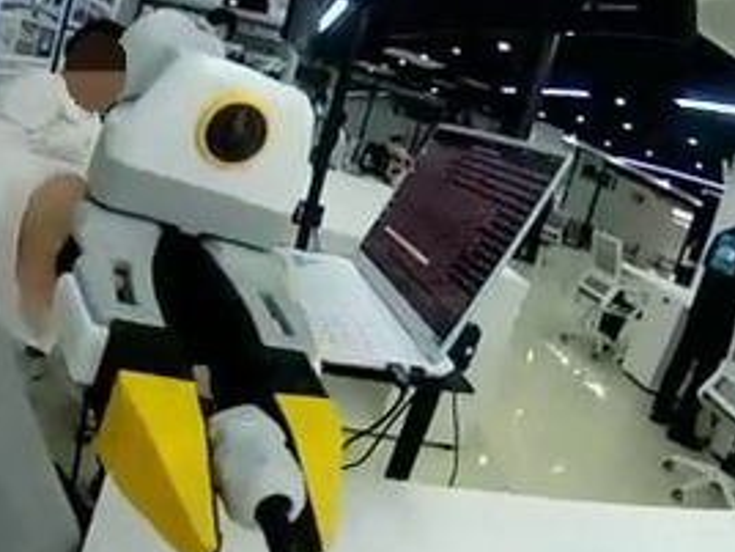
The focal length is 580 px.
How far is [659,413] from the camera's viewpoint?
3248 mm

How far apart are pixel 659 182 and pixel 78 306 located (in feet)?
20.114

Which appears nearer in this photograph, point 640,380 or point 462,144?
point 462,144

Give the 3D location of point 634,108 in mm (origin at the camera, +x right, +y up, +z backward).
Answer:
(2637, 1708, -5150)

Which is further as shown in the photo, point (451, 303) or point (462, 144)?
point (462, 144)

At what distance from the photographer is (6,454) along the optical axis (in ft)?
1.054

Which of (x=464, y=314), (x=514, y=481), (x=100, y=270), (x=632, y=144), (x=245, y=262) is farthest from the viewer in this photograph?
(x=632, y=144)

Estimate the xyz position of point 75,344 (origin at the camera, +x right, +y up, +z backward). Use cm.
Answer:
(-8.2, -1.8, -14.7)

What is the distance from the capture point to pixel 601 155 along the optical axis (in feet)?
17.608

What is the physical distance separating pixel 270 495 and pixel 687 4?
43.7 centimetres

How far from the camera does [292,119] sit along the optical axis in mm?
201

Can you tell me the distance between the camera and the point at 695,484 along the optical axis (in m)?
2.493

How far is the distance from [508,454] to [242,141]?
2.479 metres

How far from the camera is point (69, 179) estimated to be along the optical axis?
0.808 ft

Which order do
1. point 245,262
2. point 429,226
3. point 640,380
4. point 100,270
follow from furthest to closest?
point 640,380, point 429,226, point 245,262, point 100,270

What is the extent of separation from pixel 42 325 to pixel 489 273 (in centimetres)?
40.5

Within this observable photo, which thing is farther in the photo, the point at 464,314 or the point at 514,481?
the point at 514,481

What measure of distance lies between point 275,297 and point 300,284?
490 millimetres

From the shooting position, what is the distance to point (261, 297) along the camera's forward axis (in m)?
0.202

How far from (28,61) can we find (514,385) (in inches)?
124.95

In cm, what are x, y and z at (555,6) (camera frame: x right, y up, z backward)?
(18.0, 26.0, -49.3)

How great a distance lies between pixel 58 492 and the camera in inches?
14.77

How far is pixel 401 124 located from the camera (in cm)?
480.3
